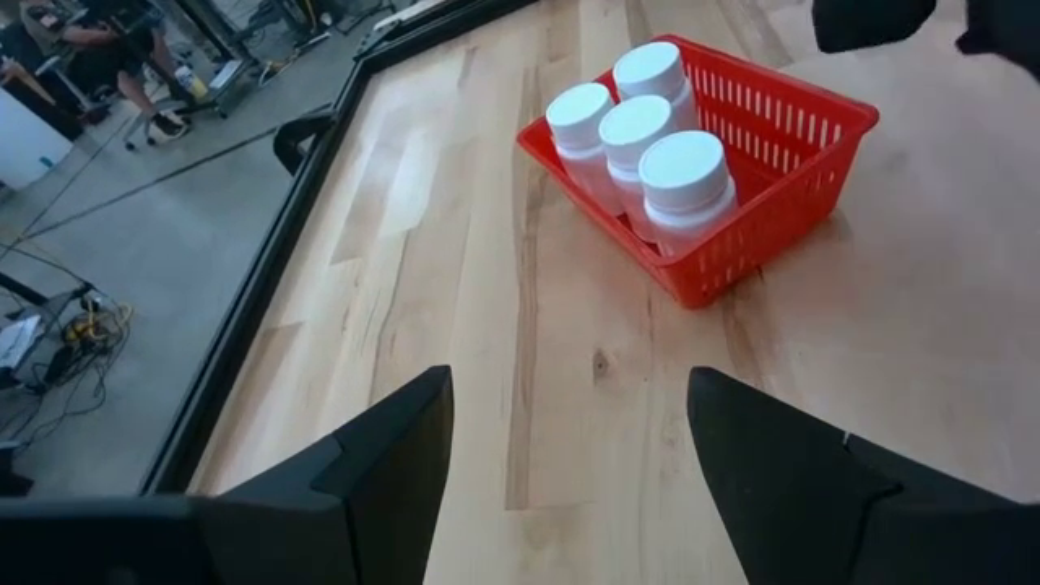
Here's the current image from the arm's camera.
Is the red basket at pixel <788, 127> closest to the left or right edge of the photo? right
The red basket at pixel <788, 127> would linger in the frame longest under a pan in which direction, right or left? right
